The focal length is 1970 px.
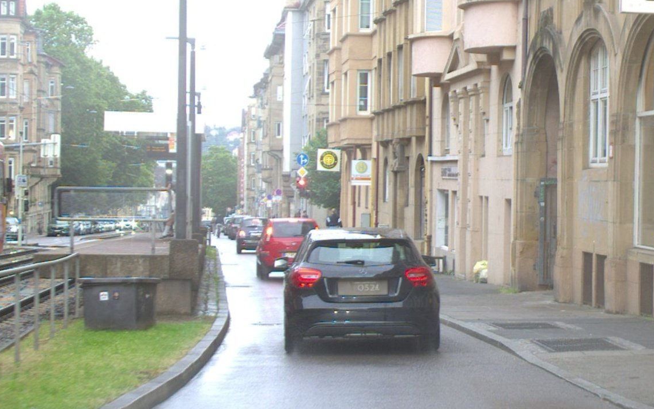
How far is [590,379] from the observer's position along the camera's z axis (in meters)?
18.6

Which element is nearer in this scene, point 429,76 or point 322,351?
point 322,351

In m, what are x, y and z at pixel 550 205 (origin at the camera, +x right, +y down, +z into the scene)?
(4.30, 0.02, 37.97)

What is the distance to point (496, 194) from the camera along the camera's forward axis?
149 feet

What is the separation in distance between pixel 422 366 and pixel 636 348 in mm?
2552

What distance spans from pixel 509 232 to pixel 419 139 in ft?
61.5

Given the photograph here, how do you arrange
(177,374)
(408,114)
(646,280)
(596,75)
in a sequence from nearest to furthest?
1. (177,374)
2. (646,280)
3. (596,75)
4. (408,114)

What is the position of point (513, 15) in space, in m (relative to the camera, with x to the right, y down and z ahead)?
(3.79, -3.81, 40.15)

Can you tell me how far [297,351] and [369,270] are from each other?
1.24 metres

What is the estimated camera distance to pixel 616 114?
31924mm

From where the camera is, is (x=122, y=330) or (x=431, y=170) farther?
(x=431, y=170)

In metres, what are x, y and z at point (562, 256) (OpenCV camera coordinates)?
(4.55, 0.99, 37.96)

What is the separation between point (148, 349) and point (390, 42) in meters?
55.5

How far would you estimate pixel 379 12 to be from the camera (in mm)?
76502

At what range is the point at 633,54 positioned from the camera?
1153 inches

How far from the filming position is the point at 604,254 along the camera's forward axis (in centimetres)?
3231

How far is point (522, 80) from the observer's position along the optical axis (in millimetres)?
42128

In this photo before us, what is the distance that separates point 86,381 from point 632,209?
44.6 feet

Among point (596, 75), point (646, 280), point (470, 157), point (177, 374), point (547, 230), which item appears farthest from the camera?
point (470, 157)

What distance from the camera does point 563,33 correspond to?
35528mm

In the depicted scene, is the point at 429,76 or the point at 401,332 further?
the point at 429,76

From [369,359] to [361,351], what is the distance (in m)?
0.14

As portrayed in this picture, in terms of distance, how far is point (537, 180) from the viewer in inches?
1502
